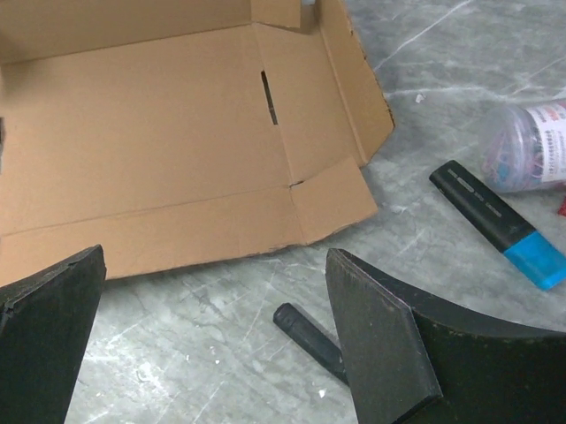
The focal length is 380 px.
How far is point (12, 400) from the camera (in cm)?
8.7
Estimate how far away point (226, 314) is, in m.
0.305
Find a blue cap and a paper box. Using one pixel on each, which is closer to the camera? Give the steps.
Blue cap: pixel (539, 260), depth ≈ 24.7 cm
Paper box: pixel (132, 132), depth ≈ 35.3 cm
Comparison: 24.7 < 35.3
Closer: blue cap
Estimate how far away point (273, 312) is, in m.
0.296
